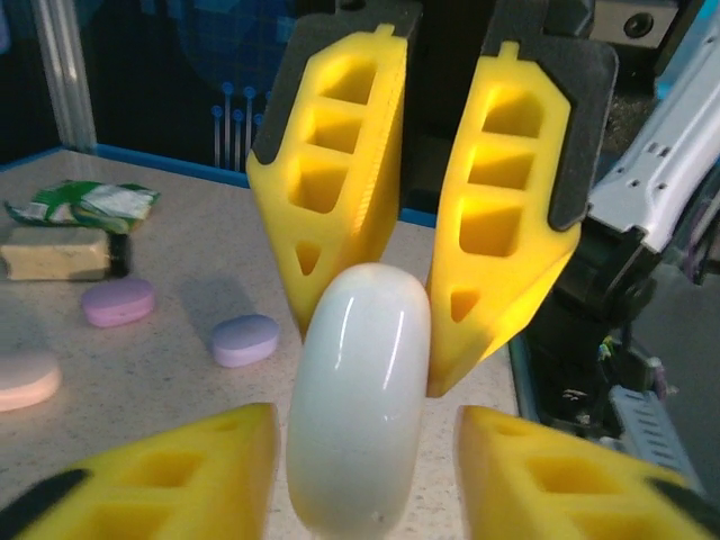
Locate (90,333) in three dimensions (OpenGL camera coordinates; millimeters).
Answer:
(-236, -56, -381)

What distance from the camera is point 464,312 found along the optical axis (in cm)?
8.0

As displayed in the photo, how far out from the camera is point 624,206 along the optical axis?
34.7cm

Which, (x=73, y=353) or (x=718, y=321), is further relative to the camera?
(x=718, y=321)

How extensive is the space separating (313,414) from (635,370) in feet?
1.611

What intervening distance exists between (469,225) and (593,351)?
1.268 ft

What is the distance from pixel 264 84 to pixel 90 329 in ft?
1.509

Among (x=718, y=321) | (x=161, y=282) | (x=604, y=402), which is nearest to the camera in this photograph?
(x=604, y=402)

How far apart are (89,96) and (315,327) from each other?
2.837 ft

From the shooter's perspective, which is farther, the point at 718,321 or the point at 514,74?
the point at 718,321

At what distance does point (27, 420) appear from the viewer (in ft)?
0.993

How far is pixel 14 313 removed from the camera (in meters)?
0.386

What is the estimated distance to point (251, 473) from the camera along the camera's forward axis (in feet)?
0.241

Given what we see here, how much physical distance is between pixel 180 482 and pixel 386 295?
0.043 metres

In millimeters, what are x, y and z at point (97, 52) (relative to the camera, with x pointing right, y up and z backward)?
(-424, 350, -699)

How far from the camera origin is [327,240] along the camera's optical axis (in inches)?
3.22

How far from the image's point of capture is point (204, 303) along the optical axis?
43.7 cm

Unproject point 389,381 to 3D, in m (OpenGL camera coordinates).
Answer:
(0.004, -0.015, -0.060)

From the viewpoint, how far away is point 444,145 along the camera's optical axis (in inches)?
5.24

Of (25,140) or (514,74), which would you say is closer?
(514,74)

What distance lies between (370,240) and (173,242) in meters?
0.484

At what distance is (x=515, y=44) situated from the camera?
85 mm

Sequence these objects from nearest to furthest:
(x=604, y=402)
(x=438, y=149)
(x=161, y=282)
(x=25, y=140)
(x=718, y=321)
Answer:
(x=438, y=149) → (x=604, y=402) → (x=161, y=282) → (x=718, y=321) → (x=25, y=140)
